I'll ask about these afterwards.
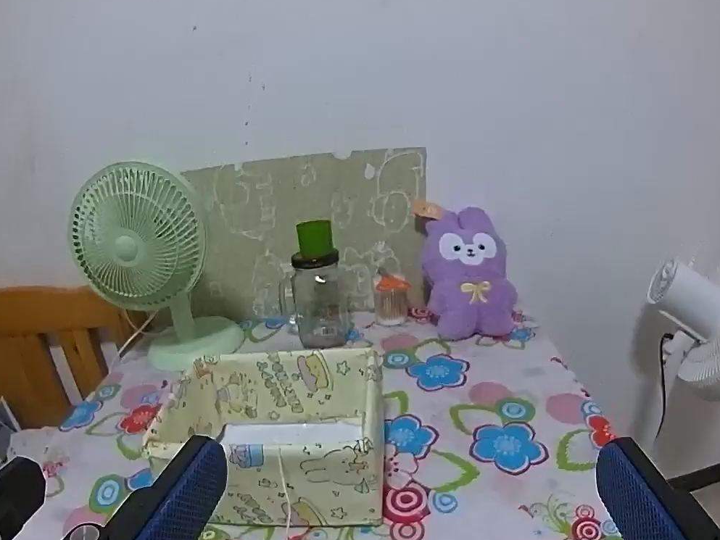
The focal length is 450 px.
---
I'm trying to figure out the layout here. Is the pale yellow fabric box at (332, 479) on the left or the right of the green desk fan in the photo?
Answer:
right
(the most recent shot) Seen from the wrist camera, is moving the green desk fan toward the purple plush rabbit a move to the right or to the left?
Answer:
right
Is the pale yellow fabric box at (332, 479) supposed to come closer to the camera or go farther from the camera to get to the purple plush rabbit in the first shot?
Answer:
farther
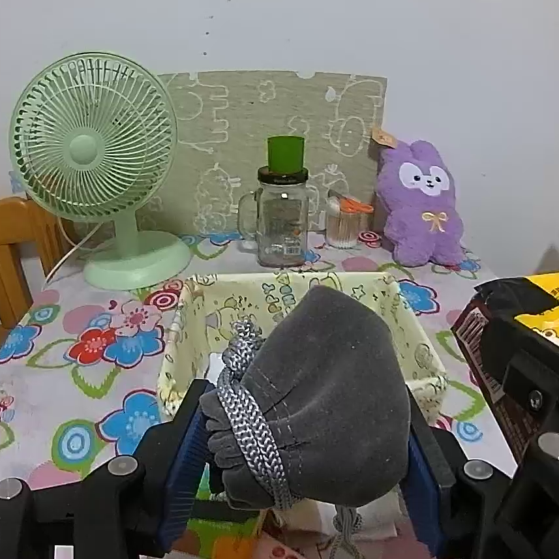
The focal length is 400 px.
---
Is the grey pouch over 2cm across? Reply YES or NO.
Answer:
YES.
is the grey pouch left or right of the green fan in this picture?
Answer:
right
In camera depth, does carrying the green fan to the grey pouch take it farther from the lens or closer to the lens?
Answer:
closer
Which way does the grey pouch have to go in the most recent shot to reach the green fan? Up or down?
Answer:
up
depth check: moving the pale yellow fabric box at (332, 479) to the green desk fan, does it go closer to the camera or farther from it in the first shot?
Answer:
farther
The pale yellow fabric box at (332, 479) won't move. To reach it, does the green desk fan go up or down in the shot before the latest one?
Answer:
down
